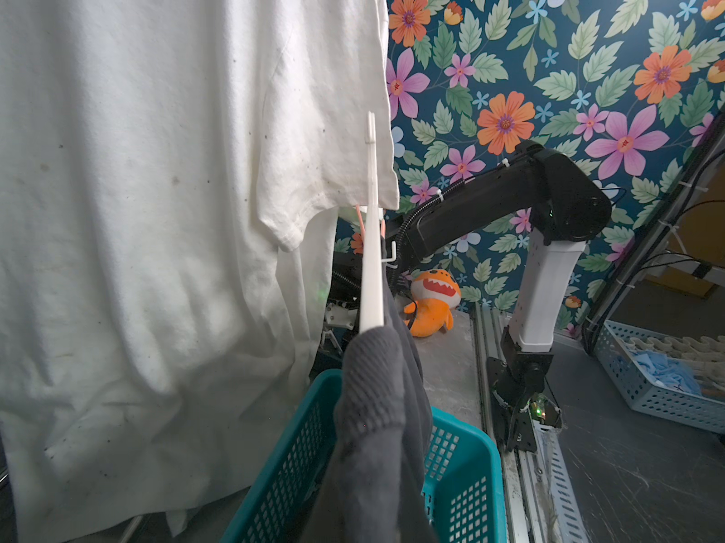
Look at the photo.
Query: From the camera's point of view, how much farther is the point at 574,252 than the point at 113,318? A rough figure will do.
Result: ~73 millimeters
Query: The point at 594,333 vs the point at 70,34: is the first one nearer the camera?
Result: No
Query: The point at 490,350 further away than the point at 561,172?
Result: Yes
Query: Find the depth of the point at 668,169. A rough figure will do.
Result: ~639 millimeters
Query: what is distance between the point at 668,169 and the point at 561,172
A rough figure will do.
Result: ~549 millimeters
